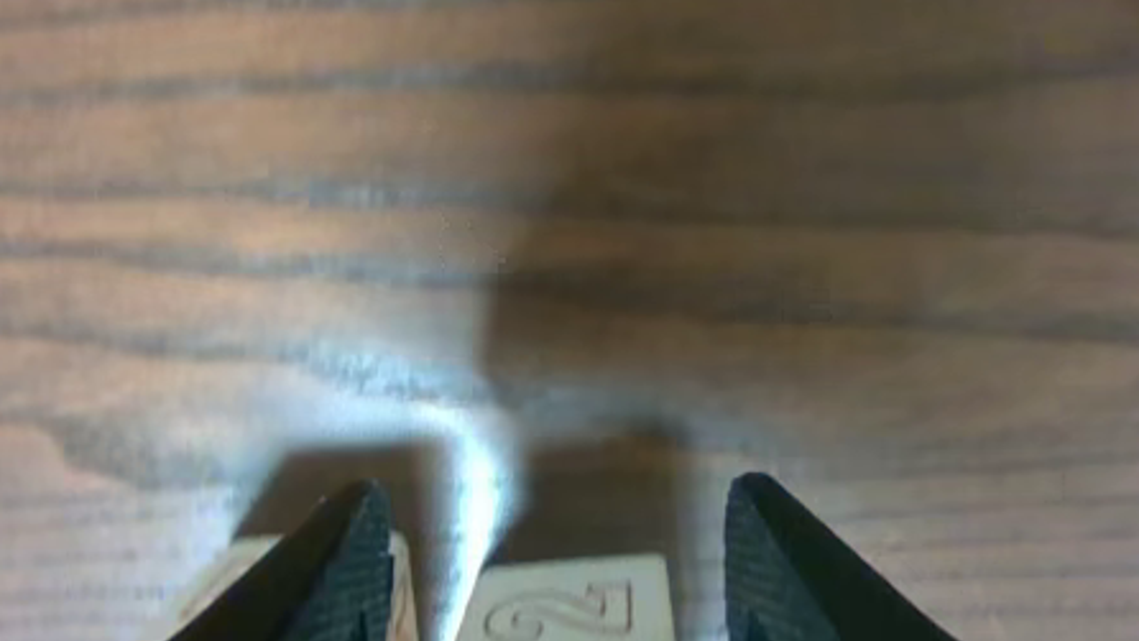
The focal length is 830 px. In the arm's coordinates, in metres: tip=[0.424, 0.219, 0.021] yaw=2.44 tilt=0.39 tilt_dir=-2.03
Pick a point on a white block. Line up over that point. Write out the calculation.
White block: at (568, 621)
Going straight down, the gripper lands at: (566, 457)
Offset right in the picture ~ 0.002 m
Offset up in the picture ~ -0.017 m
Picture right, in the arm's axes = (cos(yaw), sin(yaw)) = (cos(2.44), sin(2.44)) = (-0.764, 0.645)
Picture up, in the arm's axes = (-sin(yaw), cos(yaw)) = (-0.645, -0.764)
Move = offset right * picture right + offset up * picture up = 0.002 * (-0.764, 0.645) + (-0.017) * (-0.645, -0.764) = (0.009, 0.014) m
Target = tip + move = (0.424, 0.219) + (0.009, 0.014) = (0.433, 0.233) m
Distance to move = sqrt(0.009**2 + 0.014**2) = 0.017 m
Lined up to begin with (within 0.02 m)? 0.017 < 0.02, so yes
